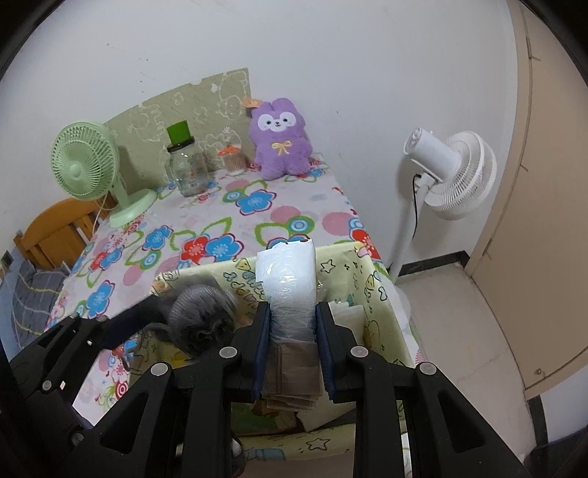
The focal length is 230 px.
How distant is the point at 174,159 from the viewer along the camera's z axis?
1.458 ft

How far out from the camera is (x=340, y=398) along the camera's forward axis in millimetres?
66

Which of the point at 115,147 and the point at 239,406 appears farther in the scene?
the point at 115,147

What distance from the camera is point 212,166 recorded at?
0.611 metres

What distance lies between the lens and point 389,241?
0.910 metres

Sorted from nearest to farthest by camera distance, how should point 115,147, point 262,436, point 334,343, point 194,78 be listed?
point 334,343, point 262,436, point 115,147, point 194,78

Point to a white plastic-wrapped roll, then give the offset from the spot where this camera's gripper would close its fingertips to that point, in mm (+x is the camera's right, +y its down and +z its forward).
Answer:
(290, 283), offset (-2, -20, -11)

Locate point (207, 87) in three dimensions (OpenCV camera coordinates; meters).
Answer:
(-0.222, -0.432, 0.451)

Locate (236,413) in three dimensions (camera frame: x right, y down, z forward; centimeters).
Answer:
(-4.7, 13.5, 15.0)

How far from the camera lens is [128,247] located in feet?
1.331

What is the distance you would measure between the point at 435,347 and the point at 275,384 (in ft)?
3.458

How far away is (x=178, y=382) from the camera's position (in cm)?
6.4

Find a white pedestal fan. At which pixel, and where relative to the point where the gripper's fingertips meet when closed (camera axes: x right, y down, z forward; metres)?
[451, 173], offset (0.434, -0.250, 0.349)

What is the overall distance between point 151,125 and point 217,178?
274mm

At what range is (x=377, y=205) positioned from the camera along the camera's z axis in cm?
77.5

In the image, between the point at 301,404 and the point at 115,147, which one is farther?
the point at 115,147

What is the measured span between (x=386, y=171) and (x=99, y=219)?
1.077 meters

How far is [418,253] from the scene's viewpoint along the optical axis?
3.348 feet

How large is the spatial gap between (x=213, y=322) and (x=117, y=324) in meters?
0.065
